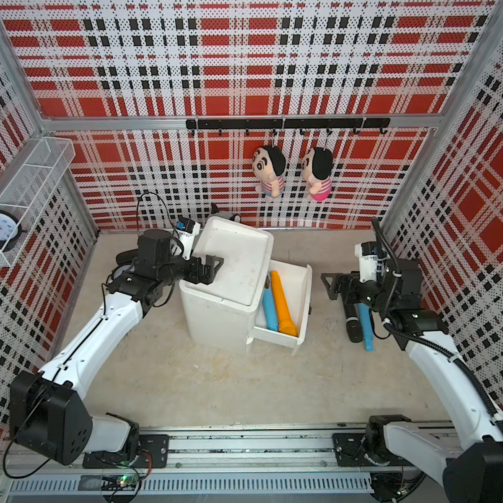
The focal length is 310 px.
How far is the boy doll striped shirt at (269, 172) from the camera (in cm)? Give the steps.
Physical size ≈ 16.4 cm
Edges: (269, 145), (269, 198)
Apparent size = 198 - 145 = 53 px
Depth = focal length * physical size / apparent size = 310 * 16.4 / 53 = 95.9 cm
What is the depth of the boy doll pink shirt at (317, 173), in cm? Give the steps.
Physical size ≈ 16.8 cm
Edges: (317, 146), (317, 200)
Apparent size = 200 - 146 = 54 px
Depth = focal length * physical size / apparent size = 310 * 16.8 / 54 = 96.4 cm
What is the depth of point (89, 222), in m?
1.194
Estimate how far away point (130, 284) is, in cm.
57.1
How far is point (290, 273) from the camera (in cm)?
96.0
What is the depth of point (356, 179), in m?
1.114
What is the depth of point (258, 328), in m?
0.804
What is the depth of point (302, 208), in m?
1.233
